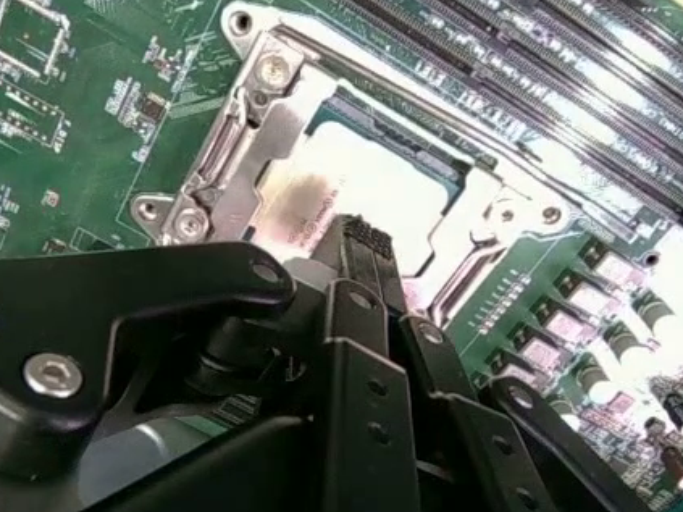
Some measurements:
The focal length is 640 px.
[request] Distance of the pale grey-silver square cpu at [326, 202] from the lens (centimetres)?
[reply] 17
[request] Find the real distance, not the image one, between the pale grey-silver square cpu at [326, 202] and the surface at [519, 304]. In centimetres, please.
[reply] 6
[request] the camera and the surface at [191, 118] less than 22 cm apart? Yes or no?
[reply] Yes.
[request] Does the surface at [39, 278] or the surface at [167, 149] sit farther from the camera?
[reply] surface at [167, 149]
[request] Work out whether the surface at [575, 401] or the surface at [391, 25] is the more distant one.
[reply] surface at [575, 401]
